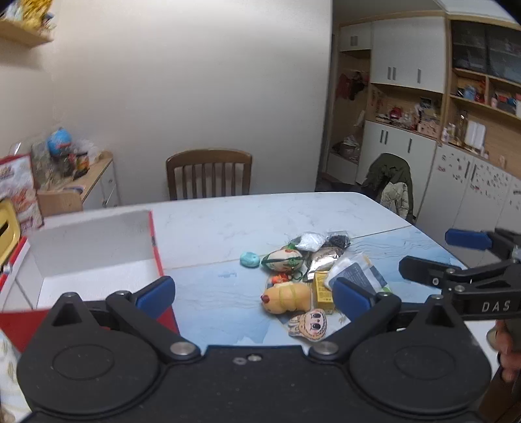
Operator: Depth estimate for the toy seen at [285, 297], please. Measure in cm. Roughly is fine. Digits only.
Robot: 34
